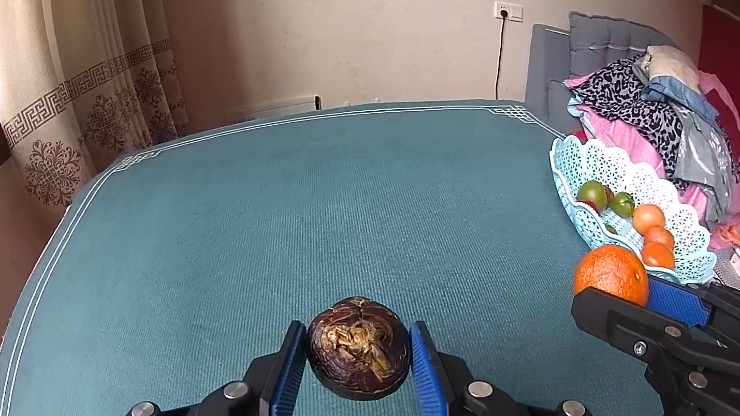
Q1. If you're looking at the dark brown wrinkled fruit at [357, 342] in the image and want to look at the orange at [613, 269] next, which way do you shift your gaze, left or right?
A1. Right.

Q2. Once the image is turned upside down by a half-turn rotation, is the dark brown wrinkled fruit at [357, 342] on the left or right of the orange at [613, 269]?
A2. Right.

Q3. Going from the bottom of the image toward the top, which do you get to later: the orange at [613, 269] or the dark brown wrinkled fruit at [357, 342]?
A3. The orange.

Q4. The basket at [576, 162] would end up on which side, left or right, if the picture were turned through 180°?
A4. Left.

